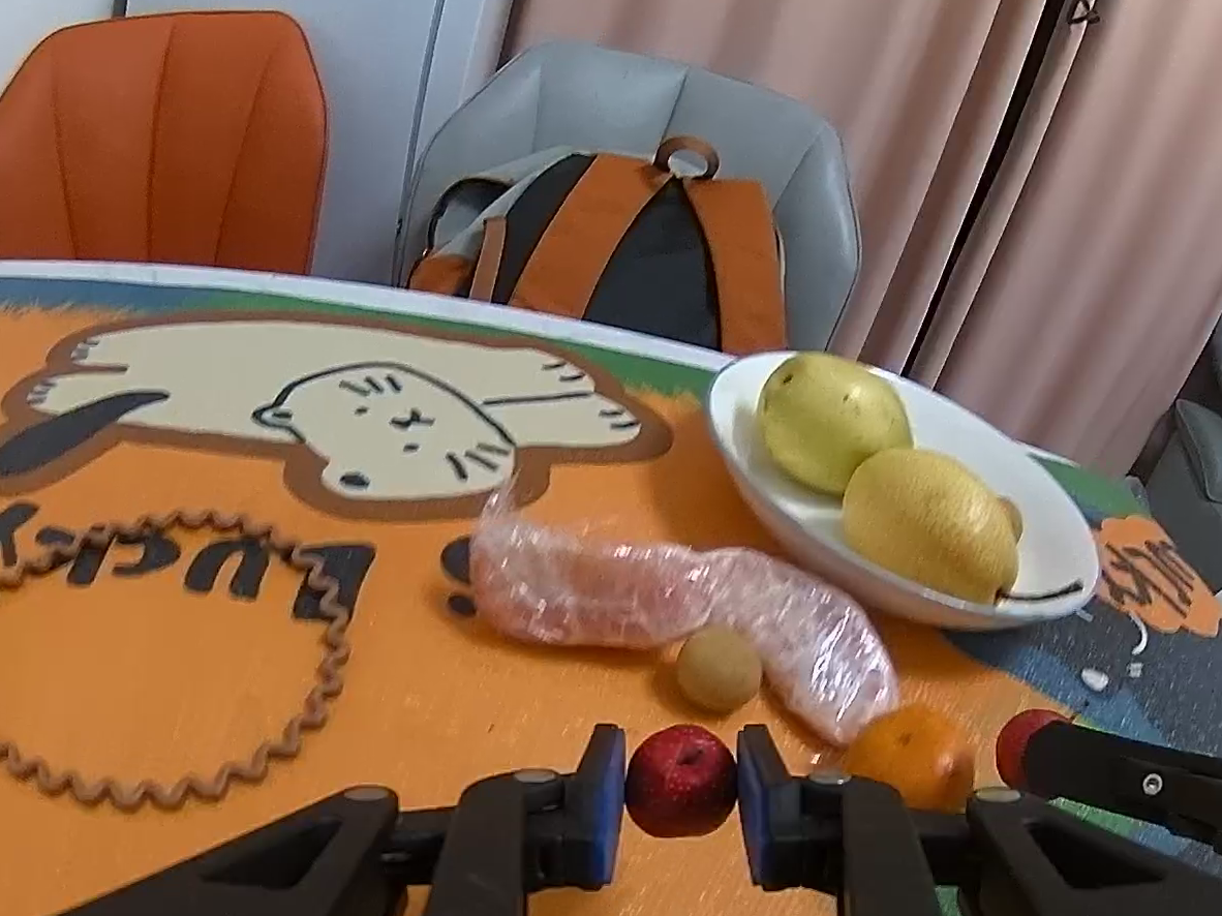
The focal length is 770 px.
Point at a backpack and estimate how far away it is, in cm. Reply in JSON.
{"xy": [643, 246], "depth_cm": 66.6}
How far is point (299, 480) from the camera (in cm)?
27.9
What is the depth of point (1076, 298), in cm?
153.6
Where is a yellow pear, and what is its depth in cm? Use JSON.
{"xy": [919, 517], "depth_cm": 28.3}
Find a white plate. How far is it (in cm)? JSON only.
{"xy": [1057, 545], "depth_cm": 35.6}
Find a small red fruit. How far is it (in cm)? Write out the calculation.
Location: (683, 773)
Edge pixels: (680, 725), (680, 836)
Size in the image = 836 - 725 = 111 px
Actual size ~ 1.9 cm
Depth = focal length * actual size / size in the image = 770 * 1.9 / 111 = 13.2 cm
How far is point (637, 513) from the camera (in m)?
0.33
